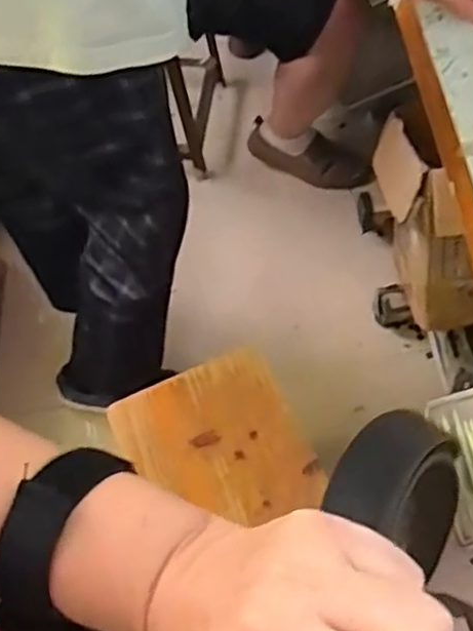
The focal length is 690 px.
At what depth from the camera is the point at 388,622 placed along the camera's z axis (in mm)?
179

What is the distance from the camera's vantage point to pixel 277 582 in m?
0.195

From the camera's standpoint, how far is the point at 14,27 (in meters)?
0.555

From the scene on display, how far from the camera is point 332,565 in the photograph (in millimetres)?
195

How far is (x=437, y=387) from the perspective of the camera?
51.23 inches

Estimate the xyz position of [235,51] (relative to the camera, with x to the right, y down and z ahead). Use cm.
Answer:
(-0.1, -66.3, 174.1)

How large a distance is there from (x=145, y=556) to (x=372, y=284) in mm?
1245

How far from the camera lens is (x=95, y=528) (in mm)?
242

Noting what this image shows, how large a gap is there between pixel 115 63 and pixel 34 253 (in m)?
0.690

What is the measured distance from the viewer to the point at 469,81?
676mm

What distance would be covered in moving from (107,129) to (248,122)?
1.026 meters

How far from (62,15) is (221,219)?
102.5cm

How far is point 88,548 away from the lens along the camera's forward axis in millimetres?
239

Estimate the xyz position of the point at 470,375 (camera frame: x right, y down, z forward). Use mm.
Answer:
(439, 111, 1288)

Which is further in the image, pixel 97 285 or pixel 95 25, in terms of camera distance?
pixel 97 285

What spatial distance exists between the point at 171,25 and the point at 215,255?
3.049 feet

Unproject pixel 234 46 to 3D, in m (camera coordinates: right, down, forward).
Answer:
(-0.004, -0.673, 1.734)

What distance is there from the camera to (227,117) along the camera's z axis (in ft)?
5.597

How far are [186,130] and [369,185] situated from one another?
45.2cm
